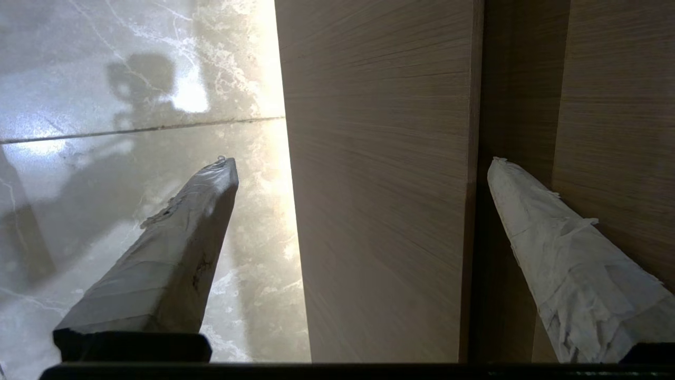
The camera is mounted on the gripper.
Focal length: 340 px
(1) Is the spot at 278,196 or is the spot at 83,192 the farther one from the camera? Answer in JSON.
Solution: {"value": "spot at 278,196"}
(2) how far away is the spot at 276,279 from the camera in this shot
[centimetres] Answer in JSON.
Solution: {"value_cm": 64.1}
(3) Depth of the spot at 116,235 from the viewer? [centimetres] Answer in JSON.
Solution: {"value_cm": 52.0}
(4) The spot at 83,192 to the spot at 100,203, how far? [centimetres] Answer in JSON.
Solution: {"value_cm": 2.7}
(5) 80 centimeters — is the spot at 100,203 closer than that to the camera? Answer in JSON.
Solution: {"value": true}
